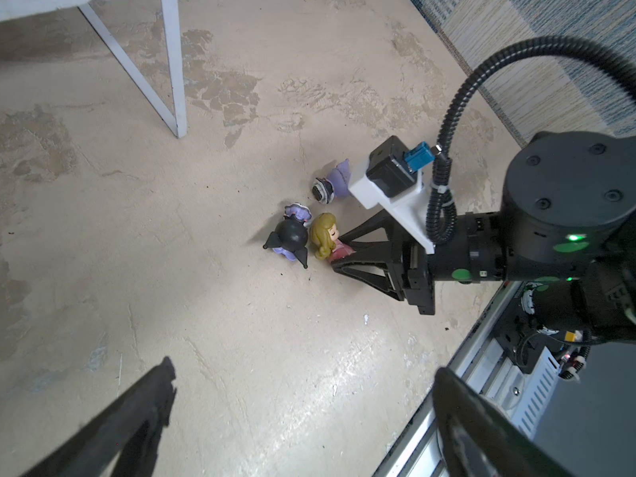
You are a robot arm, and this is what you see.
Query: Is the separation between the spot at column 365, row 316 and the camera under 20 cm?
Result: no
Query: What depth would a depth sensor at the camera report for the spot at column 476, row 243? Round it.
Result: 23 cm
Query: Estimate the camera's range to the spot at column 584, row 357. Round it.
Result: 44 cm
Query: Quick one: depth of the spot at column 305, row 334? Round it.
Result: 29 cm
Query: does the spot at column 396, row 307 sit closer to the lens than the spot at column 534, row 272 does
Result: no
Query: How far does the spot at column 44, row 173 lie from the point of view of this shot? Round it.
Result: 24 cm
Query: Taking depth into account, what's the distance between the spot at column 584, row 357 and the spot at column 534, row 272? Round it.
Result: 36 cm
